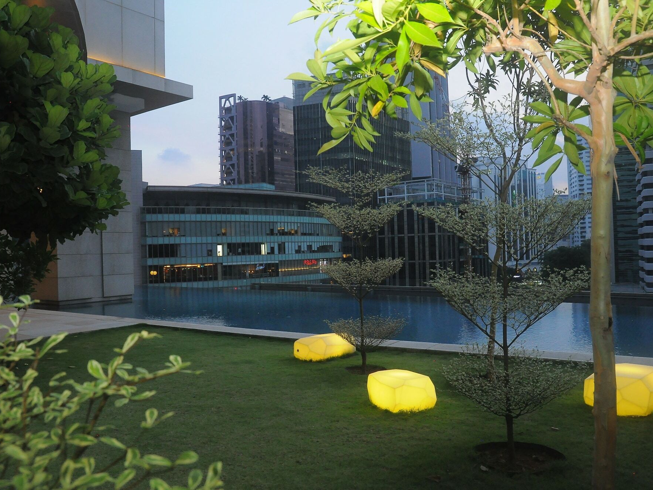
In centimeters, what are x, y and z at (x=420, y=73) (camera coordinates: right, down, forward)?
(48, -88, 263)

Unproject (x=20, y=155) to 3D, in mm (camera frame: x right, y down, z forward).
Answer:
(-2686, -787, 4412)

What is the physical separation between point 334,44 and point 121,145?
80.5 feet

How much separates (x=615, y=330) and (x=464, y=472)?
11.6m

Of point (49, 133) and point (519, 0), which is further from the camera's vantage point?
point (49, 133)

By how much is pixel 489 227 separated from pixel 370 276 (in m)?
3.72

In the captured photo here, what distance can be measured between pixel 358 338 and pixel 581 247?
54.5 m

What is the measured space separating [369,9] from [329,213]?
30.2 ft

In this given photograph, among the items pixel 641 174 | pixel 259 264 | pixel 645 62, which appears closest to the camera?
pixel 645 62

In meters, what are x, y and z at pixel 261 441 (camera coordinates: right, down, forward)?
(-0.77, 2.31, 5.95)

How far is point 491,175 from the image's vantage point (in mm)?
9611

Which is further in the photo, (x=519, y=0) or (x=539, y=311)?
(x=539, y=311)

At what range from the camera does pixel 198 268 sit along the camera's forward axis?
67.3 meters

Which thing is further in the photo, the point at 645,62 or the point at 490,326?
the point at 645,62

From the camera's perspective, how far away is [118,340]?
1335cm

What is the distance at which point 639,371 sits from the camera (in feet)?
22.6

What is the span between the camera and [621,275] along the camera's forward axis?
2597 inches

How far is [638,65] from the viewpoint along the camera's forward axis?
3058 millimetres

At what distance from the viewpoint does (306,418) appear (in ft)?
22.3

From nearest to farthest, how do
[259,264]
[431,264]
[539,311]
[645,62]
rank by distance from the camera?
[539,311], [645,62], [431,264], [259,264]

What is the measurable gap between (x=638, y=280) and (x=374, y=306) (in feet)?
178

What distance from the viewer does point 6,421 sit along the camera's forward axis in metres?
1.64

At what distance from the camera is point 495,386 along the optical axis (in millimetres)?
5530
